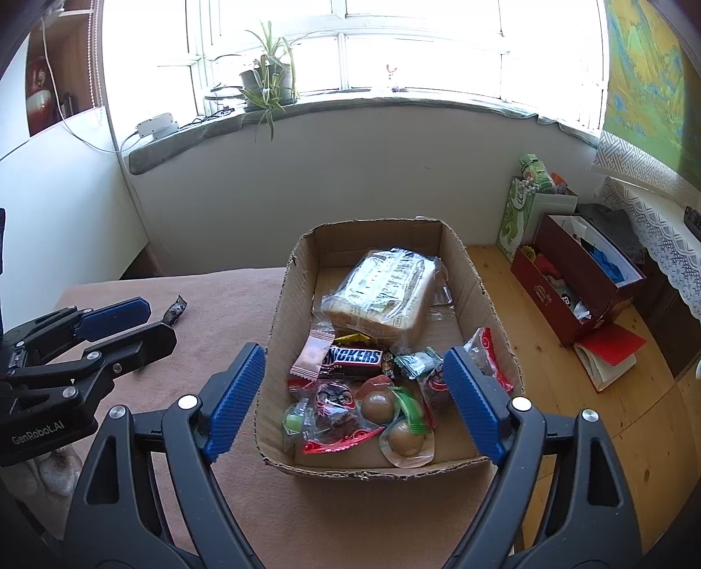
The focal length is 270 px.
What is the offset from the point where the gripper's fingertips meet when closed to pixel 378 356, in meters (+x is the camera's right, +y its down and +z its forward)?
(0.021, 0.030, 0.091)

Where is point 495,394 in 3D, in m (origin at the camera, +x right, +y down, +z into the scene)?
(0.049, 0.040, 0.076)

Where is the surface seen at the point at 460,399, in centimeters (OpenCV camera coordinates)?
(4.2, 4.8, 9.1)

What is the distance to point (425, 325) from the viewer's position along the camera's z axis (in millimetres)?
262

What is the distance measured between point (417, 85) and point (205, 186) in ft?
3.665

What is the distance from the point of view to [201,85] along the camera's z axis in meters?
0.967

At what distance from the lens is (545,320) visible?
1.790ft

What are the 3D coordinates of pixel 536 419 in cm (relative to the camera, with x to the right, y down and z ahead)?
(5.7, 4.4, 6.1)

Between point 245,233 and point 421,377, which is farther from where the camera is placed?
point 245,233

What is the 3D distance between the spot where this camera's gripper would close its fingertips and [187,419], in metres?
0.085

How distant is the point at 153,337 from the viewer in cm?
10.6

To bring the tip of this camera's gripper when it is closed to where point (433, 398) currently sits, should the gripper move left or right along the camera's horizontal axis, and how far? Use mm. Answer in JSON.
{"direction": "right", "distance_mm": 59}

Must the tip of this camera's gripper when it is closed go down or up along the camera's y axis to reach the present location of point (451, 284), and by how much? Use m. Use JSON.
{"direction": "up", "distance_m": 0.028}

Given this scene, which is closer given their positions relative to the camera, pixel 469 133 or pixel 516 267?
pixel 469 133

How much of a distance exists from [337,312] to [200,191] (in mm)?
638

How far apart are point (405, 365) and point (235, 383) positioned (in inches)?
6.18

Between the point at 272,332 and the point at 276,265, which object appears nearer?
the point at 272,332

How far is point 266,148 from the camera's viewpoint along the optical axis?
0.591 meters

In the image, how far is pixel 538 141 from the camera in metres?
0.561

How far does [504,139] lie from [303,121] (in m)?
0.525

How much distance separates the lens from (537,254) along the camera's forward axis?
625 millimetres

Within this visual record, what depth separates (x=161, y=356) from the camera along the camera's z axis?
0.110 metres

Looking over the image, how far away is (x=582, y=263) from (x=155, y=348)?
72.7 cm

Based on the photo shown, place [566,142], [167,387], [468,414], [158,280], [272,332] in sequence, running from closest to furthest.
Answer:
[468,414] → [272,332] → [167,387] → [158,280] → [566,142]

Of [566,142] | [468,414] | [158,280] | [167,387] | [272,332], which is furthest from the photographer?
[566,142]

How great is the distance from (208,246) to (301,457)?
756mm

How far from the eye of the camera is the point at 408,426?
0.559 ft
